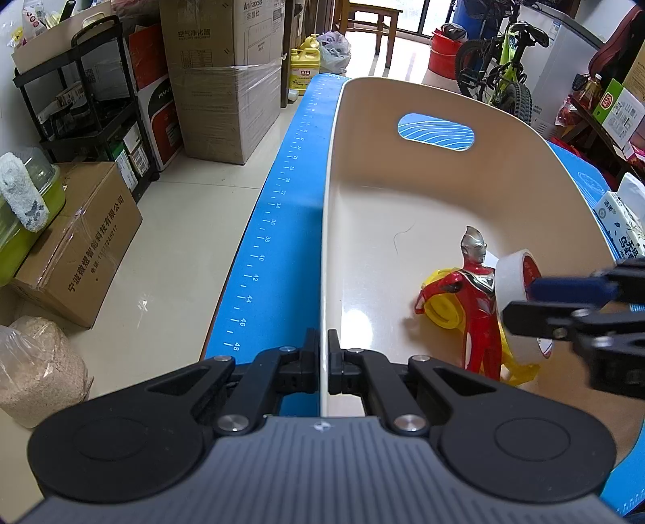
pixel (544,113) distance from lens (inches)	42.4
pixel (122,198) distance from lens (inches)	27.0
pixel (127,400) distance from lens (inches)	2.3
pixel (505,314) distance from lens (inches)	5.3
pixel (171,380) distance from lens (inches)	2.9
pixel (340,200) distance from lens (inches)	11.3
